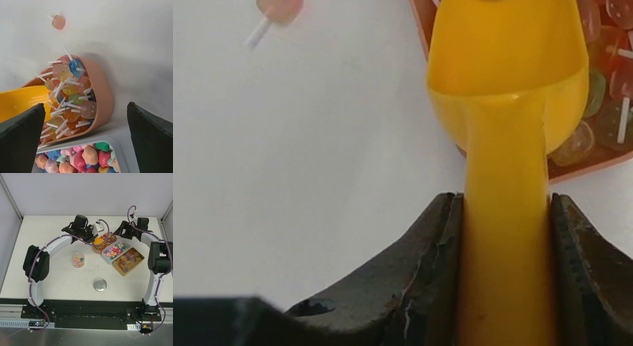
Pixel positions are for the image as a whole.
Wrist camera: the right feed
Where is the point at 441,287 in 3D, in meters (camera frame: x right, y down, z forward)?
(0.007, 0.019, 0.090)

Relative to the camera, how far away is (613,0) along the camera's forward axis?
209 millimetres

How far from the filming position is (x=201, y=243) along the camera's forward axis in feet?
1.12

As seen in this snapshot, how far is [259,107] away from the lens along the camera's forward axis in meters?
0.32

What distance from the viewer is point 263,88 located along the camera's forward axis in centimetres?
31.9

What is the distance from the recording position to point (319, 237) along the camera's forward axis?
0.31 metres

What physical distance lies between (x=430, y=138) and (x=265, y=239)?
11.4cm

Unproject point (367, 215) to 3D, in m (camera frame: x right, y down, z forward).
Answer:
(-0.017, 0.022, 0.298)

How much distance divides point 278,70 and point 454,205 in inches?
8.25

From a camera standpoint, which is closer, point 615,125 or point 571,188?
point 615,125

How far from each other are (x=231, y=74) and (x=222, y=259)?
0.349ft

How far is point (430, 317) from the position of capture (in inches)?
3.10

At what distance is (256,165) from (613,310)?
27.8 centimetres

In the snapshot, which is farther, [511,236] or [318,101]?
[318,101]

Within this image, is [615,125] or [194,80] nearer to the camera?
[615,125]

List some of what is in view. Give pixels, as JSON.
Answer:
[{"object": "yellow scoop", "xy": [510, 58]}]

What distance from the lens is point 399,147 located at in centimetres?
28.8

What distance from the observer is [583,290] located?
0.08 meters
